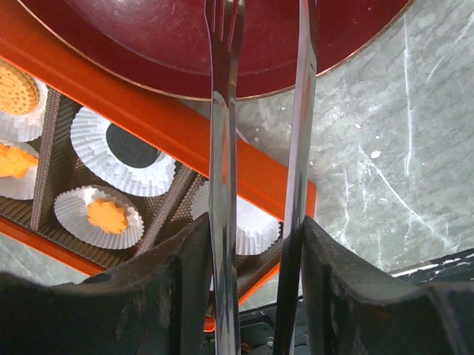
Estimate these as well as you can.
Operator: Which way, left or right, would the dark round travel in the picture if someone kicked it straight away from the round biscuit?
A) left
B) right
Robot: B
Operator: From the camera's view, which of left or right makes the statement 'the round biscuit lies to the ___ of the small orange flower located at [106, 215]' true?
A) left
B) right
Robot: A
Operator: If the camera panned left, would the dark round's distance from the centre of the view grow?
A) no
B) yes
Robot: A
Operator: Does a rightward nudge carry the small orange flower located at [106, 215] away from the centre or toward the centre of the image?
A) away from the centre
B) toward the centre
Robot: B
